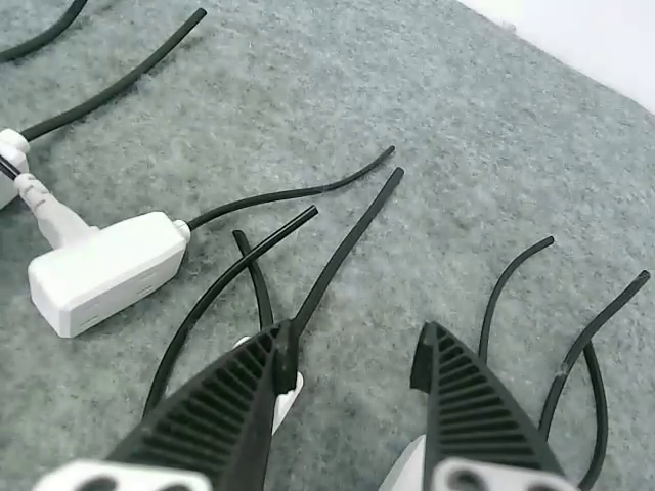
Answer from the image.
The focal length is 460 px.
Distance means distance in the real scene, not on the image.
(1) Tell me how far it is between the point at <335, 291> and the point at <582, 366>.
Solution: Around 13.2 centimetres, point to point.
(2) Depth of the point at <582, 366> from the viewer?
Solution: Depth: 23.2 centimetres.
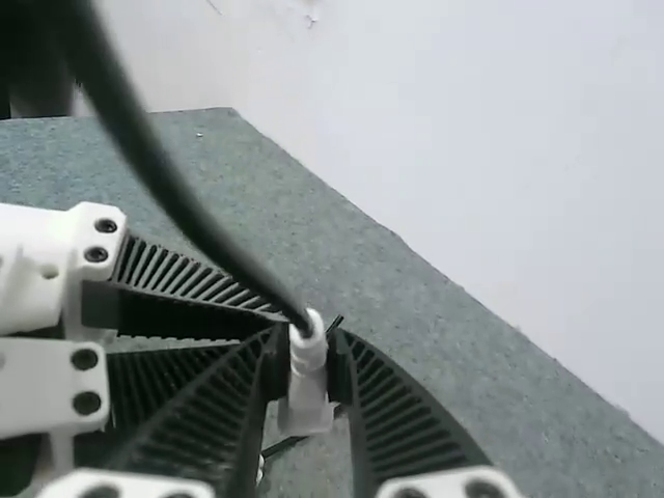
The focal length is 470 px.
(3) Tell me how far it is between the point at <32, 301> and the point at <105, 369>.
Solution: Around 2.3 centimetres, point to point.
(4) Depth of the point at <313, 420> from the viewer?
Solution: Depth: 12.5 centimetres.
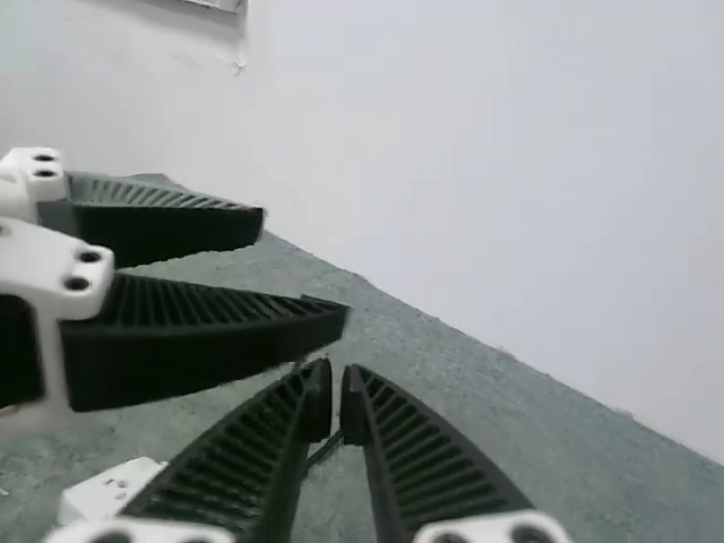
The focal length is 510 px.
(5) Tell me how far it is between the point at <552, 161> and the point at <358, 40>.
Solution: Around 23.6 centimetres, point to point.
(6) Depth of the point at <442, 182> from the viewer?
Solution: Depth: 51.8 centimetres.
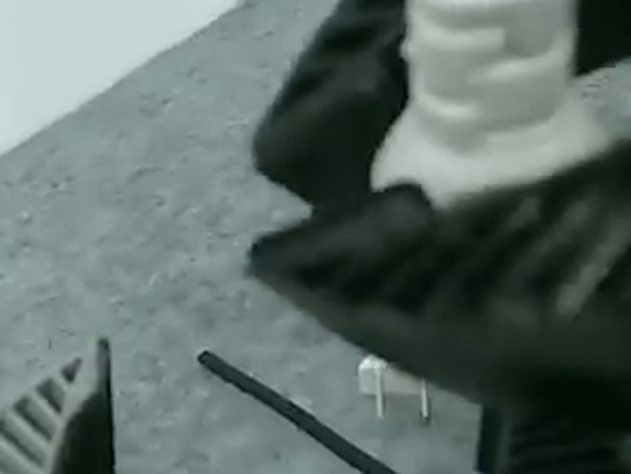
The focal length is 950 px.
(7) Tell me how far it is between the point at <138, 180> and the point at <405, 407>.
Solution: Around 19.8 centimetres, point to point.
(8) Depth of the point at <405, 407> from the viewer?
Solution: Depth: 29.3 centimetres.
